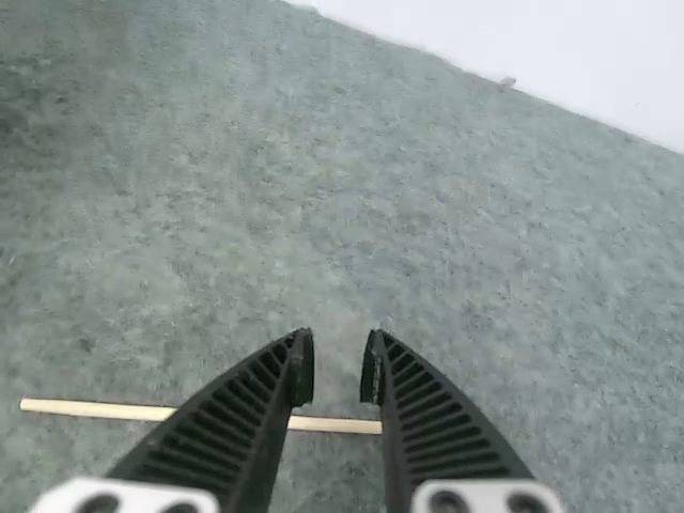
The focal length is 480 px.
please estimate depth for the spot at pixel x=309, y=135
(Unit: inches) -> It's 12.2 in away.
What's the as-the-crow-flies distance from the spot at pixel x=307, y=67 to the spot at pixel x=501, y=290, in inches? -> Just about 8.1 in.
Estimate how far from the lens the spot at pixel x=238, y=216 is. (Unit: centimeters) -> Roughly 26.4 cm.
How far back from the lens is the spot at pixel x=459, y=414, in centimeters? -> 9.9 cm from the camera.
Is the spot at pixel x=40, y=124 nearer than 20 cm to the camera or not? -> No
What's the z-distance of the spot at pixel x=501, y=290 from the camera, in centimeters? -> That's 28.1 cm.
